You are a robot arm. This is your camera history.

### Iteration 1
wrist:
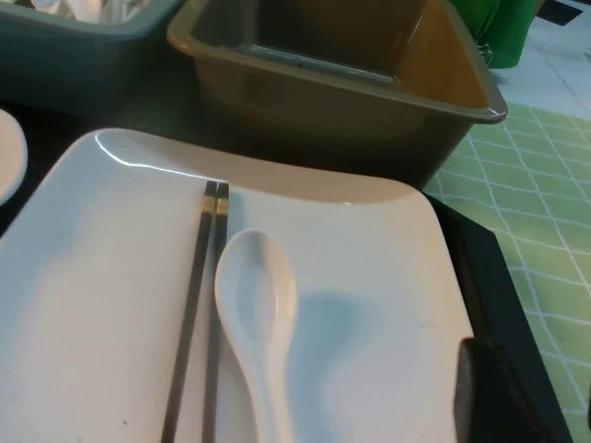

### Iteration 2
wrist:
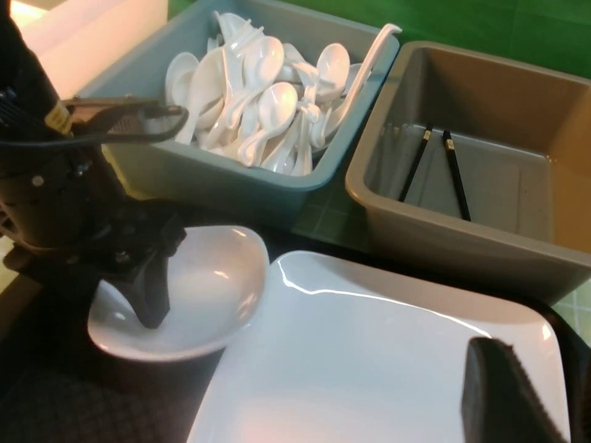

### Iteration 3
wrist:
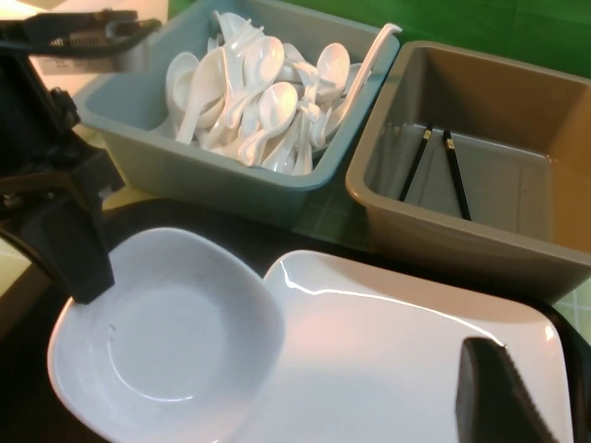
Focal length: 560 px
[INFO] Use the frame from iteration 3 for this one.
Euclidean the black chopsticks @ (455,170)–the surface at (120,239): 34.7 cm
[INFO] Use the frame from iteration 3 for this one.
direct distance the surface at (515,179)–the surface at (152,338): 43.5 cm
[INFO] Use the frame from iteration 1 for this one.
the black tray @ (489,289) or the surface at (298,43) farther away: the surface at (298,43)
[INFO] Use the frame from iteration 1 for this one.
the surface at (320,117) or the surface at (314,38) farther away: the surface at (314,38)
